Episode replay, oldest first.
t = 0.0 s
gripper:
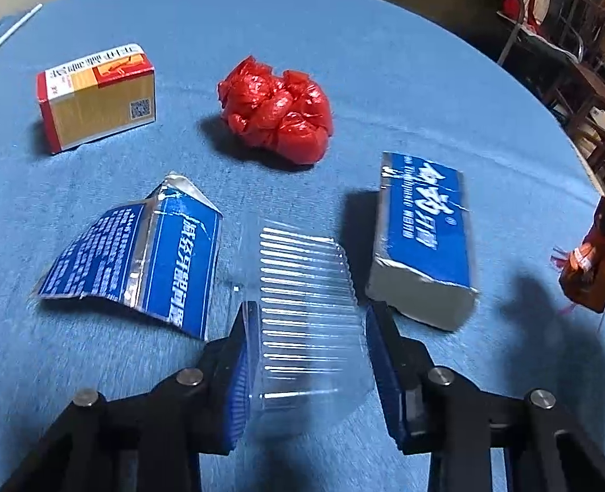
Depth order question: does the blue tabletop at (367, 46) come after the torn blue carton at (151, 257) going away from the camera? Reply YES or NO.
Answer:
YES.
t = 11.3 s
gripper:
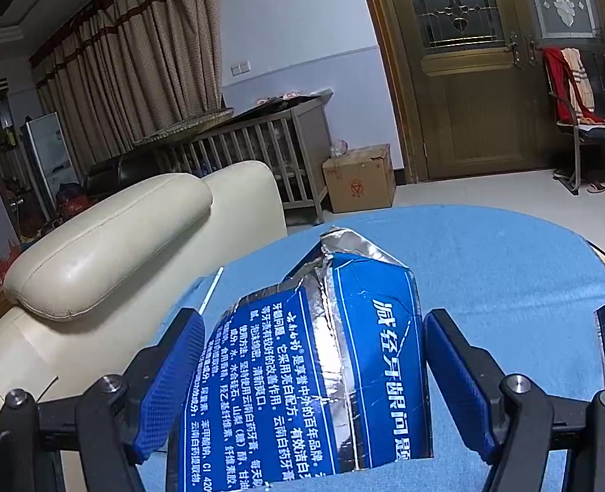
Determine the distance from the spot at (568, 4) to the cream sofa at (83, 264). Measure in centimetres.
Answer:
Estimated: 322.6 cm.
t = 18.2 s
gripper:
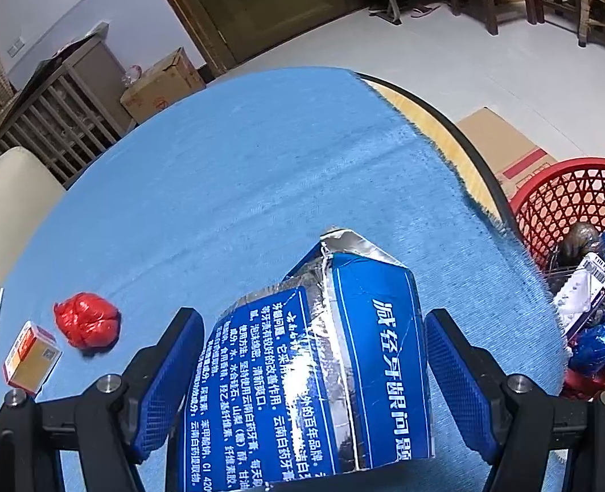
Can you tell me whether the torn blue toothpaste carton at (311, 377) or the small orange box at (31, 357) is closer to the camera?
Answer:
The torn blue toothpaste carton is nearer.
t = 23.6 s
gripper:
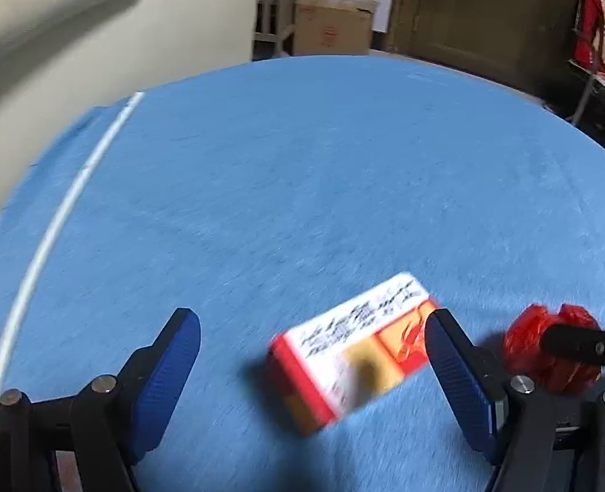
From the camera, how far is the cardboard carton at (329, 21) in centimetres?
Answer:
About 168.7 cm from the camera.
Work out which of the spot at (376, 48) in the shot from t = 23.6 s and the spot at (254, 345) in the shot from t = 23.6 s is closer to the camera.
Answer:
Going with the spot at (254, 345) in the shot from t = 23.6 s.
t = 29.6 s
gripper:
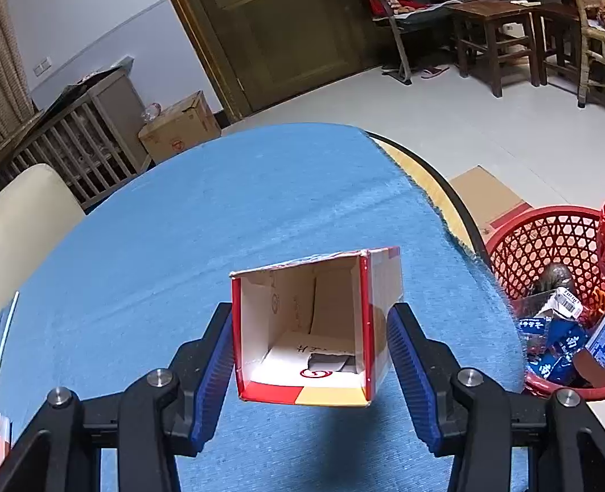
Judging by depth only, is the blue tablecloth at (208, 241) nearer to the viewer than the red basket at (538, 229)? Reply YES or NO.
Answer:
NO.
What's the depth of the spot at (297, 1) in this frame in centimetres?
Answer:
209.6 cm or so.
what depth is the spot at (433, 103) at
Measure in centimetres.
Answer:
I'd say 177.4 cm.
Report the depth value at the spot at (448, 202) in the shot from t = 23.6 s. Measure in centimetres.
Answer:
Somewhere near 27.5 cm.
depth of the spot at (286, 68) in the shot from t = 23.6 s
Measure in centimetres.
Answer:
42.2 cm.
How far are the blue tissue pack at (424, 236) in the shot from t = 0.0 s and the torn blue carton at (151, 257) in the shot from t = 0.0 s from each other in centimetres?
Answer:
~12.8 cm
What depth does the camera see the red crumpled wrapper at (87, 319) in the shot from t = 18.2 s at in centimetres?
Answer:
That's 29.1 cm.
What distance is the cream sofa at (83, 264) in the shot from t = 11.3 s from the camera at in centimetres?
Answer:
52.2 cm.
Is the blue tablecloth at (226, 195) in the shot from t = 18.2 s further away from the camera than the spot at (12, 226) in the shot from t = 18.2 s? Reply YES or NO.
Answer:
NO.
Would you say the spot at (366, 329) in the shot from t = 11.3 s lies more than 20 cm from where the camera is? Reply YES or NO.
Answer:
NO.
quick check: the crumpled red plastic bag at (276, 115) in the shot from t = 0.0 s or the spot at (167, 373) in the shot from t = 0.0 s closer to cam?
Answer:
Going with the spot at (167, 373) in the shot from t = 0.0 s.
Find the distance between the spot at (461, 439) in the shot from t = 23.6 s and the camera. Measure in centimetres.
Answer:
About 15.9 cm.
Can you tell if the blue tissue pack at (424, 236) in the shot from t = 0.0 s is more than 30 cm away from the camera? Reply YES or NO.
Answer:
NO.
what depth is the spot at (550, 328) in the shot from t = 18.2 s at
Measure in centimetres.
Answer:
Its depth is about 17.0 cm.
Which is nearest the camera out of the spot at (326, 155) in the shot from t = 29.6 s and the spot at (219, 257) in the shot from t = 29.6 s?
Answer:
Looks like the spot at (219, 257) in the shot from t = 29.6 s.
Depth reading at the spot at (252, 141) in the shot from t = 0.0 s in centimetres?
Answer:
Somewhere near 20.6 cm.
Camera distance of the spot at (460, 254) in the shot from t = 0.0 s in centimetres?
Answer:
Its depth is about 15.9 cm.
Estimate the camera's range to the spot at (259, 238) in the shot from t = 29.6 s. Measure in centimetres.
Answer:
41.9 cm or so.
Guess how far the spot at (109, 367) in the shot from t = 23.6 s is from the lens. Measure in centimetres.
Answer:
The camera is 17.3 cm from the spot at (109, 367) in the shot from t = 23.6 s.
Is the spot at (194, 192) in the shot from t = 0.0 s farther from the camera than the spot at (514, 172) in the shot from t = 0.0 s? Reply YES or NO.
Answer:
NO.
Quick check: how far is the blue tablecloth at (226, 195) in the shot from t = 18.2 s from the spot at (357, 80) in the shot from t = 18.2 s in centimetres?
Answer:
Around 22.0 cm, point to point.
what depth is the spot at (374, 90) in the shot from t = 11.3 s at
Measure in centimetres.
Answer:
248.0 cm from the camera.
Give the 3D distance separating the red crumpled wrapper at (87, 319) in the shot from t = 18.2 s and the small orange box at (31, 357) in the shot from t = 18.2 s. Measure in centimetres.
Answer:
I'd say 11.9 cm.
